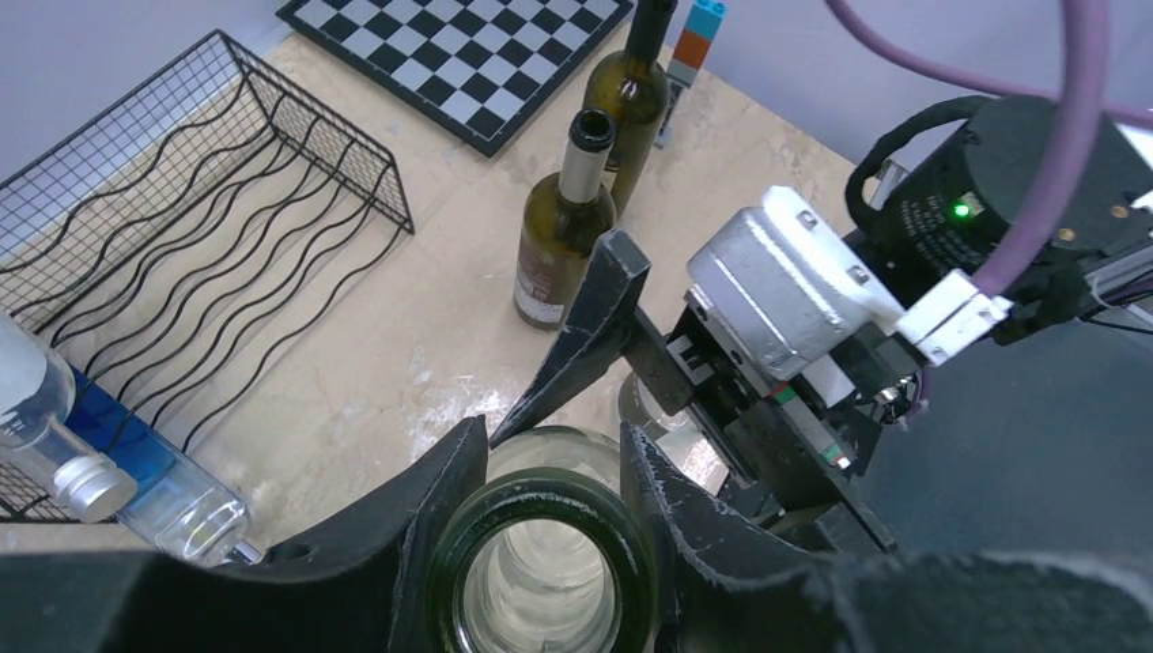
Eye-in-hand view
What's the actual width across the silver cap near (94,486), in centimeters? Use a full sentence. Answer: Edge to edge, the silver cap near (94,486) spans 4.1 cm.
